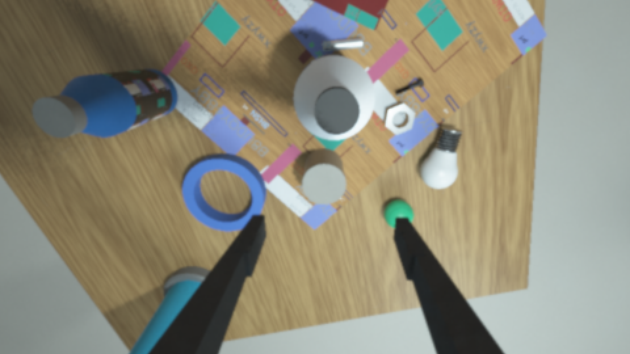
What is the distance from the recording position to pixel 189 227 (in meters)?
0.45

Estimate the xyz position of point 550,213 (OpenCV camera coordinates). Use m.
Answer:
(1.024, 0.161, 1.299)

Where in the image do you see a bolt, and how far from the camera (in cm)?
(411, 87), 36.4 cm

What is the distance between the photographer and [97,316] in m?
1.57

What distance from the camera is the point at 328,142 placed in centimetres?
39.8

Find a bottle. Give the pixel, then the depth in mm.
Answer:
(335, 100), 200 mm

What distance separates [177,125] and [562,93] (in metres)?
1.32

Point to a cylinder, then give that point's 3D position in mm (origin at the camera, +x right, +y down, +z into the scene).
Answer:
[323, 177], at (10, 2, 350)

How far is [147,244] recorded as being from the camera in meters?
0.46

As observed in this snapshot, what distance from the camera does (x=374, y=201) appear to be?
42.9cm

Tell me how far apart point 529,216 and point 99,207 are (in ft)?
2.02

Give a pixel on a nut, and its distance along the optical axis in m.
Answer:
(404, 123), 0.377 m

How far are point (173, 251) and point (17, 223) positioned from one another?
4.644 ft

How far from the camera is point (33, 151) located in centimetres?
41.3

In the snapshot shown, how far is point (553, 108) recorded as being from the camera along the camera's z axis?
3.734 ft

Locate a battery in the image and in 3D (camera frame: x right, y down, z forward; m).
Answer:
[343,45], at (0.031, -0.144, 0.347)

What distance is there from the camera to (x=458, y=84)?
36.8 centimetres

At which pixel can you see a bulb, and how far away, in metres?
(442, 160), 0.365 metres

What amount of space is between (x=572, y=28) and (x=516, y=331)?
1438 millimetres

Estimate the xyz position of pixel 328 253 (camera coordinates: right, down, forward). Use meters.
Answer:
(0.021, 0.119, 0.463)
